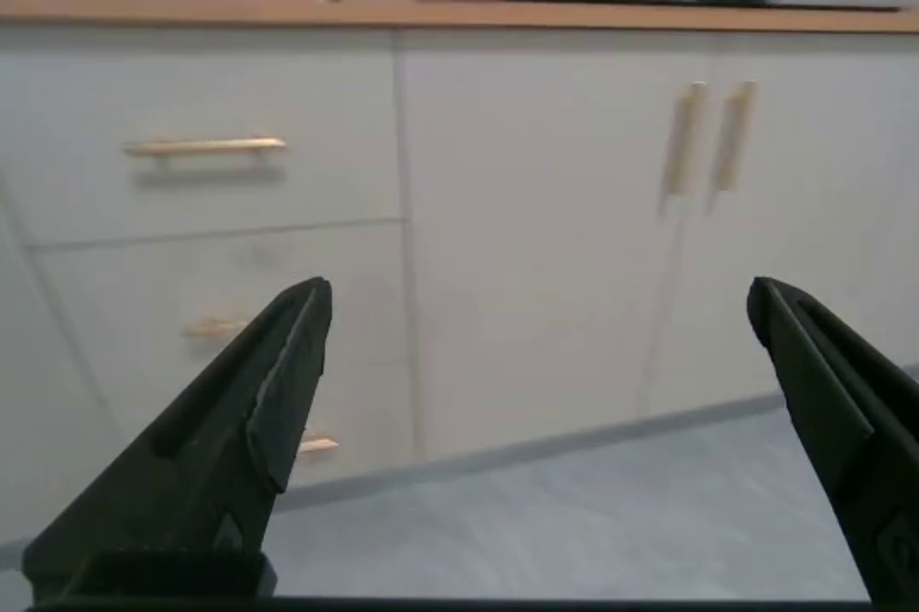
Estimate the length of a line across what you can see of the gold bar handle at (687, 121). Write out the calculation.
Actual size ≈ 16.2 cm
Edges: (675, 192), (695, 82)
Size in pixels = √((695 - 675)² + (192 - 82)²) = 112 px
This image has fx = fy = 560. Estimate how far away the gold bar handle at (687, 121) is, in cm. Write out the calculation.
Distance = focal length · actual size / size in pixels = 560 · 16.2 / 112 = 81.0 cm
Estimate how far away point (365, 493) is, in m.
1.04
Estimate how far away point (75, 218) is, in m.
0.61
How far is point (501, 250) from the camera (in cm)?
81.8
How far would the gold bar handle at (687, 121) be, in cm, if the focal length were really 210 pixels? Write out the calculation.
Distance = focal length · actual size / size in pixels = 210 · 16.2 / 112 = 30.4 cm
